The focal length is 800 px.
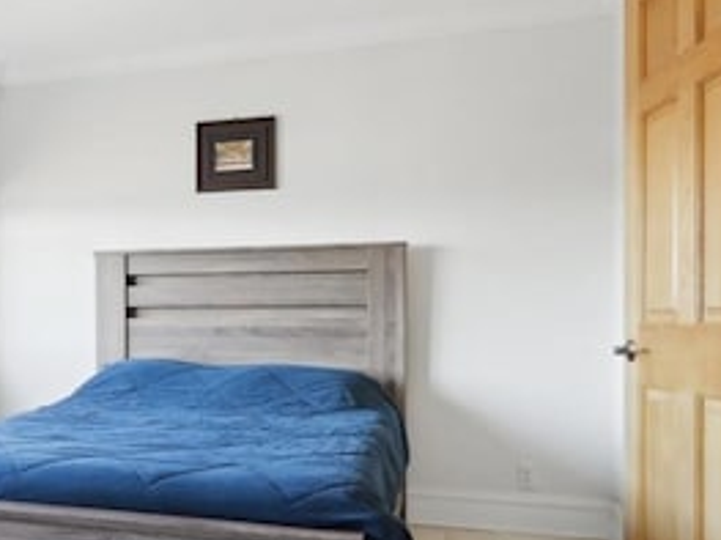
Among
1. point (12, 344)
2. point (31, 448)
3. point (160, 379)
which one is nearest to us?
point (31, 448)

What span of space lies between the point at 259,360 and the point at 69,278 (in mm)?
1129

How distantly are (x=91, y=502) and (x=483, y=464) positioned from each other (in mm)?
2295

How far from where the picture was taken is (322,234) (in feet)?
12.5

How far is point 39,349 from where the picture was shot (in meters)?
3.93

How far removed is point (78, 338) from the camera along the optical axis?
154 inches

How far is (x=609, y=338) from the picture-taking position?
12.2ft

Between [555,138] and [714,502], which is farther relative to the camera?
[555,138]

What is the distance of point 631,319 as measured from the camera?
245cm

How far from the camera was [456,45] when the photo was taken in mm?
3835

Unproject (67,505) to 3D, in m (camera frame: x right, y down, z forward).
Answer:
(-0.68, 0.55, 1.75)

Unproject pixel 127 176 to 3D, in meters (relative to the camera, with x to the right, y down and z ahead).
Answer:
(-1.18, -0.48, 3.94)

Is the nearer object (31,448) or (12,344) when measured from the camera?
(31,448)

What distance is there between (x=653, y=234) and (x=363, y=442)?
0.94 m

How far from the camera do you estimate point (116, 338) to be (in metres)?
3.75

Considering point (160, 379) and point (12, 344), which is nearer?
point (160, 379)

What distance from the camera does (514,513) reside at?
3692 millimetres

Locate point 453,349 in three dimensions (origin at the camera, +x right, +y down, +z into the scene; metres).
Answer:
(0.38, 0.36, 3.77)

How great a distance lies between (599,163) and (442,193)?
0.63 metres

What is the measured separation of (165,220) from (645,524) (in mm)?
2470

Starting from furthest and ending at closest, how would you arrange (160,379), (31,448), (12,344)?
1. (12,344)
2. (160,379)
3. (31,448)

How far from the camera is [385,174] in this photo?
383cm

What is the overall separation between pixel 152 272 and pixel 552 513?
6.81ft
